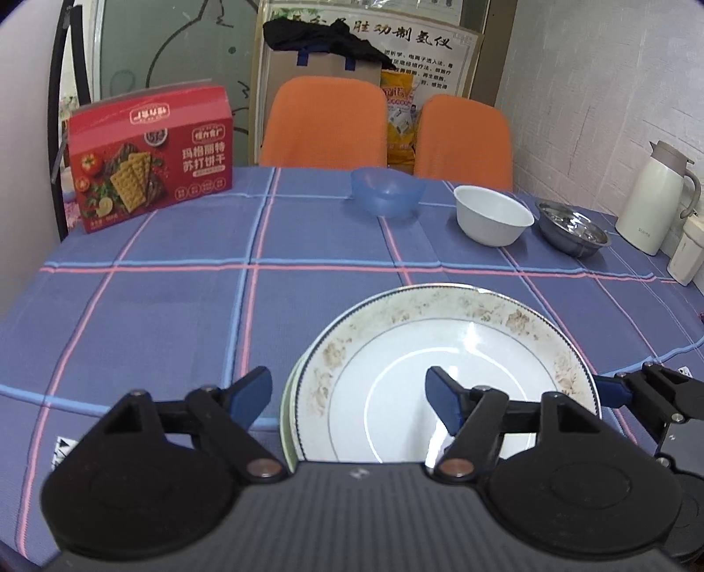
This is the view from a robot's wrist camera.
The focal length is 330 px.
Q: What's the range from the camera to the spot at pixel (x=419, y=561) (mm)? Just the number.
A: 36
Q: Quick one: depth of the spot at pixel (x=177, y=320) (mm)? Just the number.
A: 233
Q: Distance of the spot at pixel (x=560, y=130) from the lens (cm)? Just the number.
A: 89.2
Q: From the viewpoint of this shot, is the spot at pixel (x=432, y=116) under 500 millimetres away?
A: No.
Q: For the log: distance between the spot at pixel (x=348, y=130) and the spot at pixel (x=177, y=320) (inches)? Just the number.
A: 31.5
